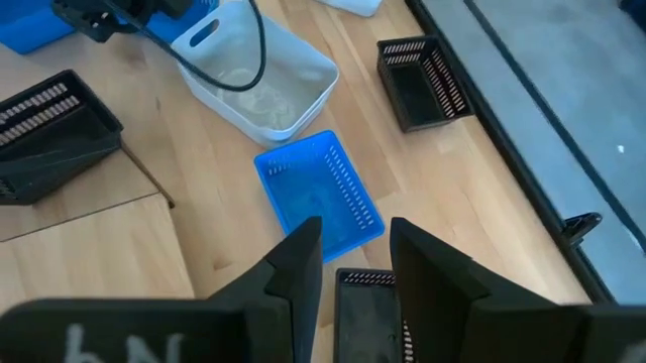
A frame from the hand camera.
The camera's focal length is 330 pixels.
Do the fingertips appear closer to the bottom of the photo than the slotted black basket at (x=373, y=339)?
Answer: No.
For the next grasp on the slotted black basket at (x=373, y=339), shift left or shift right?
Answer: Right.
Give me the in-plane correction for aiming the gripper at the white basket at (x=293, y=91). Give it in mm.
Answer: 59 millimetres left / 8 millimetres up.
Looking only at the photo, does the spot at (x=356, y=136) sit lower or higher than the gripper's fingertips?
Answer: Higher.
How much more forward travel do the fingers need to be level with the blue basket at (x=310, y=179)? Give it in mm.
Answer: Approximately 338 millimetres.
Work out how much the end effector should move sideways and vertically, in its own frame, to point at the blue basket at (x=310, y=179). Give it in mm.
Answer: 30 millimetres left / 106 millimetres down.
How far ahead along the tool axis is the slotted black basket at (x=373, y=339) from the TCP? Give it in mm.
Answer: Approximately 212 millimetres.
